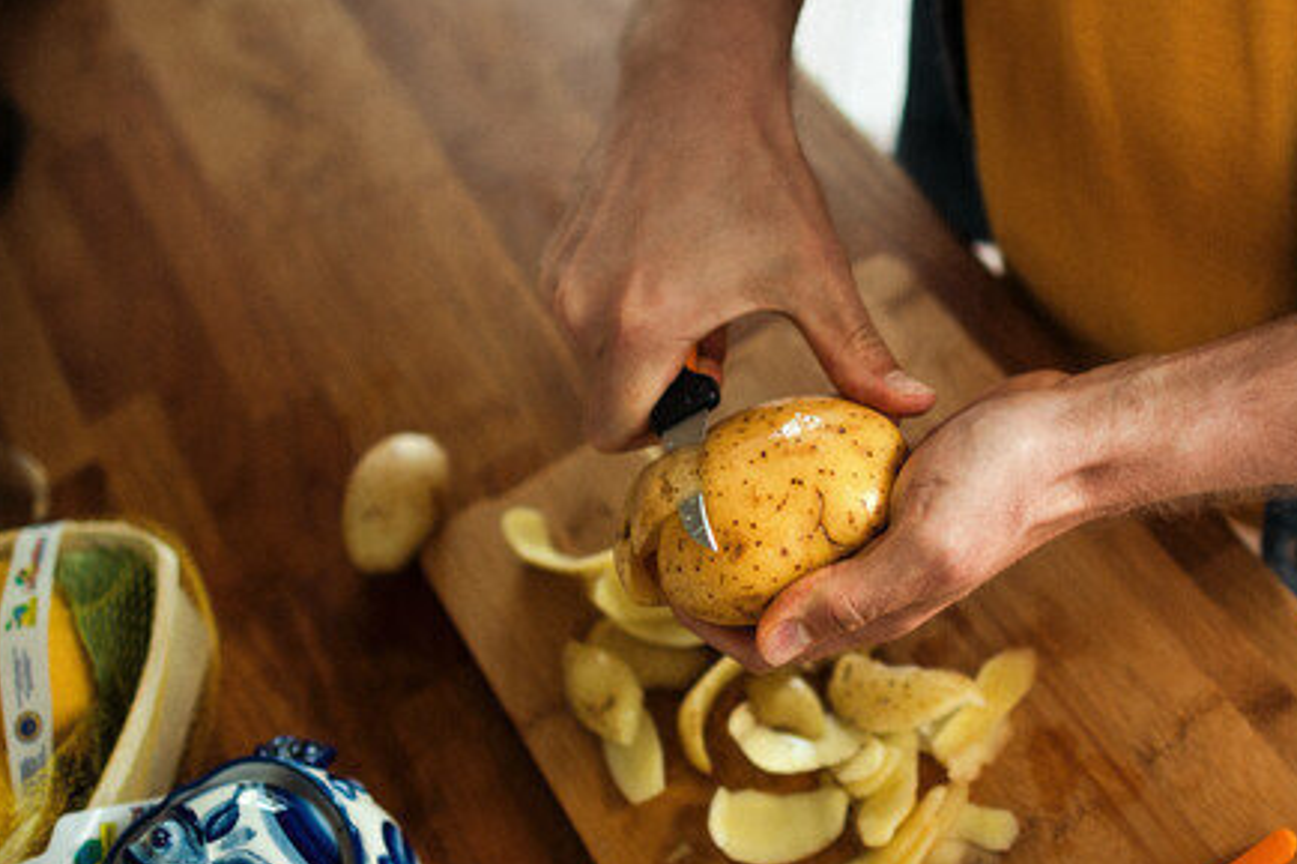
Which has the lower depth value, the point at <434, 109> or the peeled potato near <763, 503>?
The peeled potato near <763, 503>

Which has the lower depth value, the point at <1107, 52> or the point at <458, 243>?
The point at <1107, 52>

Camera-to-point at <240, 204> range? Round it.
84 cm

